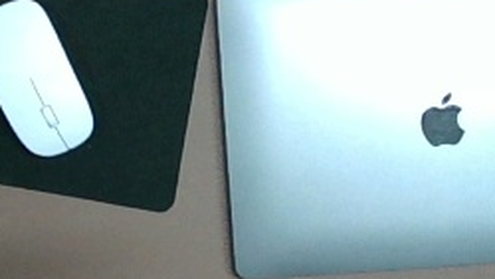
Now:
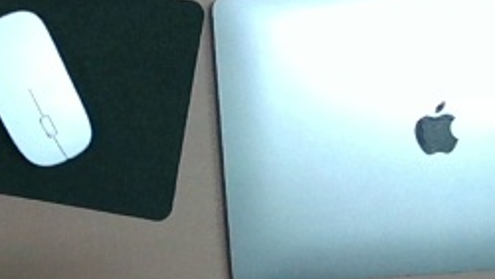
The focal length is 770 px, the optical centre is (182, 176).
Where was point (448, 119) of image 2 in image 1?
[454, 110]
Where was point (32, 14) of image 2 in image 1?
[33, 2]
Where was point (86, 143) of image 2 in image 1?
[87, 133]
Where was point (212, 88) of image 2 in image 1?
[216, 77]
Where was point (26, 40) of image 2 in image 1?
[27, 28]
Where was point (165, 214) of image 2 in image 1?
[167, 206]
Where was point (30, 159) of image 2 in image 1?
[31, 149]
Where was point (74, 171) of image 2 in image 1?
[75, 161]
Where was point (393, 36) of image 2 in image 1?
[399, 26]
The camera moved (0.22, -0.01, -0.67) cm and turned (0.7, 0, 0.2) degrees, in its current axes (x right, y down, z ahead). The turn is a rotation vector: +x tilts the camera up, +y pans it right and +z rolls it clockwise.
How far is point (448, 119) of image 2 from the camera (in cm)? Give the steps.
Match in image 1: (454, 110)
Lens distortion: small
With the camera's turn undone = (454, 110) rotated by (-0.7, 0, -0.2) degrees = (454, 119)
Shift in x = 454 − 448 = 6 px, too small to triangulate
Depth ≈ 54.6 cm
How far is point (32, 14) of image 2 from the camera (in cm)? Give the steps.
Match in image 1: (33, 2)
Lens distortion: small
With the camera's turn undone = (33, 2) rotated by (-0.7, 0, -0.2) degrees = (33, 12)
Shift in y = 12 − 14 = -2 px, too small to triangulate
Depth ≈ 54.4 cm
